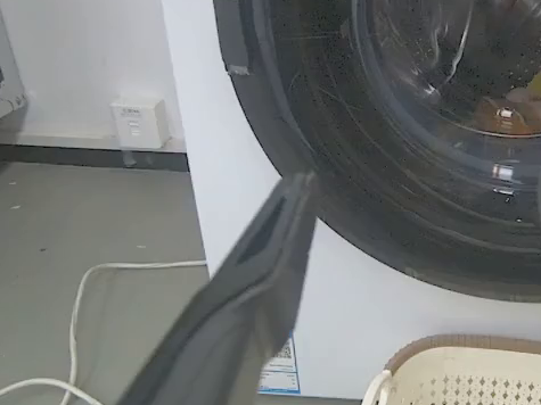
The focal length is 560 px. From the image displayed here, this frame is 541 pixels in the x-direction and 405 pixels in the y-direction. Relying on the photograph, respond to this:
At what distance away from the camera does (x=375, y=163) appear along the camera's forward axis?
0.472 m

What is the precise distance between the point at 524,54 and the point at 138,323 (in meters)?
0.673

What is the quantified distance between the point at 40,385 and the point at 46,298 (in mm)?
182

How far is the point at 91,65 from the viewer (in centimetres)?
121.1

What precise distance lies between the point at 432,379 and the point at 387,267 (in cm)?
13.3

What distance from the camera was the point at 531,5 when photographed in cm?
41.4

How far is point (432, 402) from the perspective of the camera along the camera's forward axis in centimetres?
59.3

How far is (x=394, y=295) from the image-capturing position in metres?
0.571

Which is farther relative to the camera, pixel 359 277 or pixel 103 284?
pixel 103 284

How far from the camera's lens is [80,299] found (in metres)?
0.965

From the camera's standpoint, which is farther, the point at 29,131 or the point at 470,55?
the point at 29,131

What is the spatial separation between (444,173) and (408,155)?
37mm

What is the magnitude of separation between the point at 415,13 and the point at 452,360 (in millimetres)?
352

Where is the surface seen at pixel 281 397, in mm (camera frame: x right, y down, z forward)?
(17, 240, 730)

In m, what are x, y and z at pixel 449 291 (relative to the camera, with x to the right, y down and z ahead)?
(0.176, 0.093, 0.548)

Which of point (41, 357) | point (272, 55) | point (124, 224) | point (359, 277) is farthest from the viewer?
point (124, 224)

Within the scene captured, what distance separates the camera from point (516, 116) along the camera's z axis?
1.535 ft

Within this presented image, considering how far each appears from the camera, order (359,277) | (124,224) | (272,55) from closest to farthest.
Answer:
(272,55)
(359,277)
(124,224)

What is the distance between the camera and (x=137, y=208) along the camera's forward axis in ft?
3.838

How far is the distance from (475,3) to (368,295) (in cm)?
30.9

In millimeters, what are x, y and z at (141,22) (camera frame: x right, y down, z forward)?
(-236, -340, 1125)

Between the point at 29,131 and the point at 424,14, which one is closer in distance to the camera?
the point at 424,14

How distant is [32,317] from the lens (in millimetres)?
949
